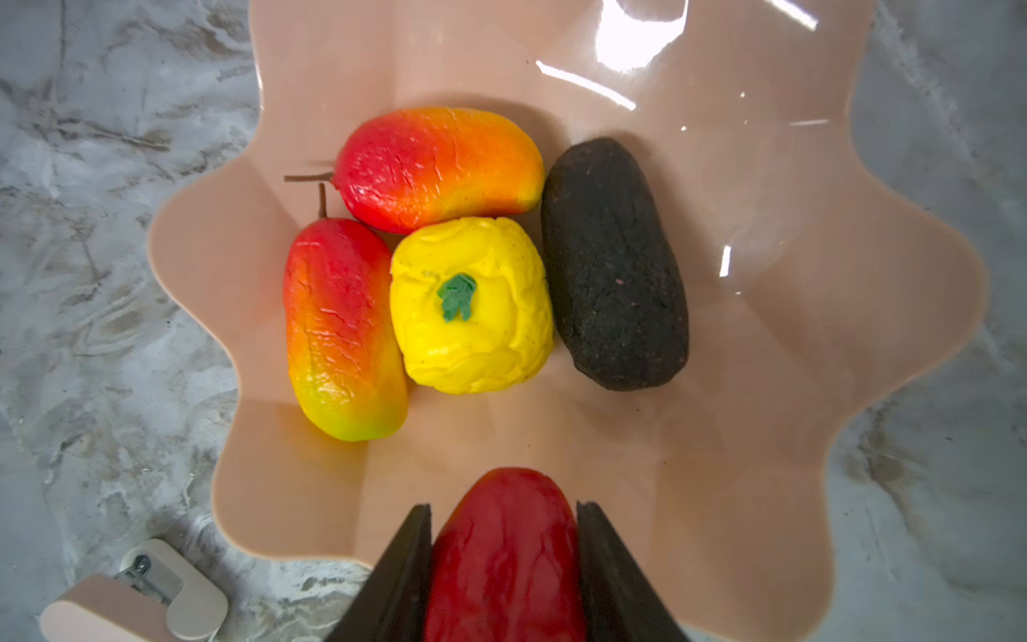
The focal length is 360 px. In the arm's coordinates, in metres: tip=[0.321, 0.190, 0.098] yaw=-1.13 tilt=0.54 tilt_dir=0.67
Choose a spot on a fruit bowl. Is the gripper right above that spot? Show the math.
Fruit bowl: at (836, 288)
Spot straight below the gripper: (508, 524)
Offset right in the picture ≈ 0.103 m
Offset up in the picture ≈ 0.063 m
Picture right, in the arm's axes = (cos(yaw), sin(yaw)) = (cos(-1.13), sin(-1.13)) = (0.427, -0.904)
Picture up, in the arm's axes = (-sin(yaw), cos(yaw)) = (0.904, 0.427)
Move = offset right · picture right + offset up · picture up = 0.103 · (0.427, -0.904) + 0.063 · (0.904, 0.427) = (0.101, -0.066) m
Target = tip + move = (0.321, 0.190) + (0.101, -0.066) = (0.422, 0.124) m
Distance to move = √(0.101² + (-0.066)²) = 0.121 m
Lined up (within 0.02 m)? 0.121 ≥ 0.02, so no
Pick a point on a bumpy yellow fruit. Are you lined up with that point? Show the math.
Bumpy yellow fruit: at (468, 295)
Spot straight below the gripper: (508, 524)
Offset right in the picture ≈ -0.016 m
Offset up in the picture ≈ 0.060 m
Picture right, in the arm's axes = (cos(yaw), sin(yaw)) = (cos(-1.13), sin(-1.13)) = (0.427, -0.904)
Picture up, in the arm's axes = (-sin(yaw), cos(yaw)) = (0.904, 0.427)
Move = offset right · picture right + offset up · picture up = -0.016 · (0.427, -0.904) + 0.060 · (0.904, 0.427) = (0.047, 0.040) m
Target = tip + move = (0.321, 0.190) + (0.047, 0.040) = (0.368, 0.230) m
Distance to move = √(0.047² + 0.040²) = 0.062 m
Lined up (within 0.02 m)? 0.062 ≥ 0.02, so no
